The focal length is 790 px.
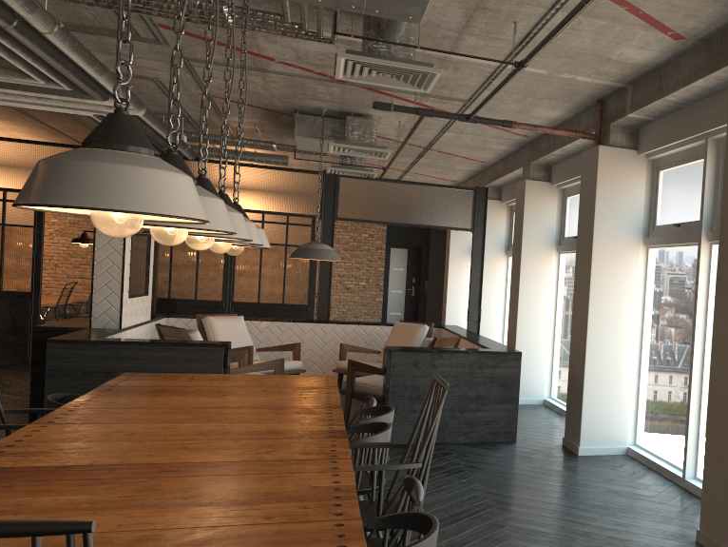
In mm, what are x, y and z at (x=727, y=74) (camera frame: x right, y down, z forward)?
(2206, -1293, 4665)

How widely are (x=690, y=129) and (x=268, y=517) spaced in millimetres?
4470

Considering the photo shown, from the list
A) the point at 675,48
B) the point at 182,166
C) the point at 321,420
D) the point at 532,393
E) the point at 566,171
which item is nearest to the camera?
the point at 182,166

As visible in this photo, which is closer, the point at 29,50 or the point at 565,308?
the point at 29,50

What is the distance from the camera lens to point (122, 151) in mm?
1991

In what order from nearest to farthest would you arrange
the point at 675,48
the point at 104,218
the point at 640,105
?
the point at 104,218 < the point at 675,48 < the point at 640,105

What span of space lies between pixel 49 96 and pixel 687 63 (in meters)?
5.16

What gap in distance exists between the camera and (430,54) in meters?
6.16

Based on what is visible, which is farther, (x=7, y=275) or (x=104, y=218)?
(x=7, y=275)

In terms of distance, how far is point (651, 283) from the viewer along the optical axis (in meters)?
6.53

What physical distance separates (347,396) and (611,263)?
2813 millimetres

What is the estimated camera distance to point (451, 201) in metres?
11.3

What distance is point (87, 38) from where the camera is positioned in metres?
7.23

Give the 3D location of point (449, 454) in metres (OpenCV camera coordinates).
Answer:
(0.67, 1.49, 6.68)

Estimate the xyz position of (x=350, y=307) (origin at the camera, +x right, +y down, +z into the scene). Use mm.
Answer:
(-217, 650, 16063)

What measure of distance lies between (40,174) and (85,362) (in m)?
5.27

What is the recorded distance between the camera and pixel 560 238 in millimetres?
9412

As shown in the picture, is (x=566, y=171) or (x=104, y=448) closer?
(x=104, y=448)

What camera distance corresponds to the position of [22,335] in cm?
1215

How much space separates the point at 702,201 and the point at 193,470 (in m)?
4.02

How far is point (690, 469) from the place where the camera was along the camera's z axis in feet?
17.7

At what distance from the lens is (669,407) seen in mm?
5977

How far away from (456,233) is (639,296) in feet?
27.5
